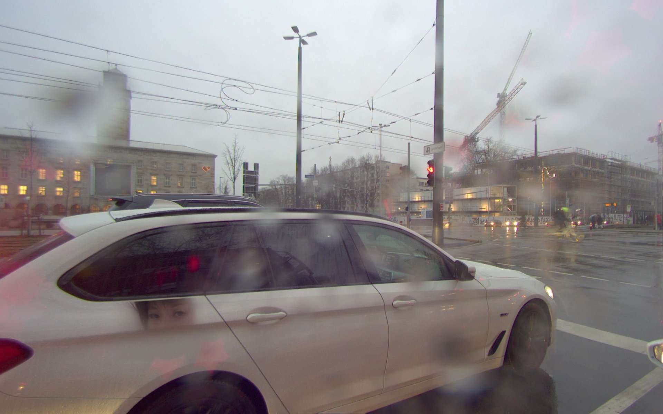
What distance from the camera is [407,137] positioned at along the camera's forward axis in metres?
15.0

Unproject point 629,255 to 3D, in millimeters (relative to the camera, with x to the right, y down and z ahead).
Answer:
(9617, 1453, 11060)

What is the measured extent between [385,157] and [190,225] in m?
14.1

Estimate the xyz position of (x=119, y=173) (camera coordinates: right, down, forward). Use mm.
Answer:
(-29689, -4772, 47014)

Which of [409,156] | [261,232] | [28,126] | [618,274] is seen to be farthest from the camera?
[28,126]

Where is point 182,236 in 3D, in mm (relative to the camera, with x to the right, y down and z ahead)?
(-868, 150, 1942)

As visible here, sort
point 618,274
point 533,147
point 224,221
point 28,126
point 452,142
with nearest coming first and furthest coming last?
point 224,221, point 618,274, point 452,142, point 28,126, point 533,147

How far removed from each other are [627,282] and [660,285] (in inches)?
22.4

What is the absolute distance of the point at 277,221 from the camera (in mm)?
2270

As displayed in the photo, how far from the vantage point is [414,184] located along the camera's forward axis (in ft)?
49.7

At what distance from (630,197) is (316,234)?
279ft

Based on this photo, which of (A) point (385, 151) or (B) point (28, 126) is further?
(B) point (28, 126)

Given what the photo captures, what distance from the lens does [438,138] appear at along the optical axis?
1441 centimetres

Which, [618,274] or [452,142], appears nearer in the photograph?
[618,274]

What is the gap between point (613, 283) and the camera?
277 inches

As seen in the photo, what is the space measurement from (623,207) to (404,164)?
65194 mm

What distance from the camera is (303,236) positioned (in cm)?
229

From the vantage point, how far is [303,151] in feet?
76.6

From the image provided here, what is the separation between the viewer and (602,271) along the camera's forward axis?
797 centimetres

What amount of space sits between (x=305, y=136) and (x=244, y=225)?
71.2 feet

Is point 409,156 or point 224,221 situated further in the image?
point 409,156

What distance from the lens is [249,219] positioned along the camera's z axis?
2.07m

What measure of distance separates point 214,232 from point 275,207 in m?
0.42
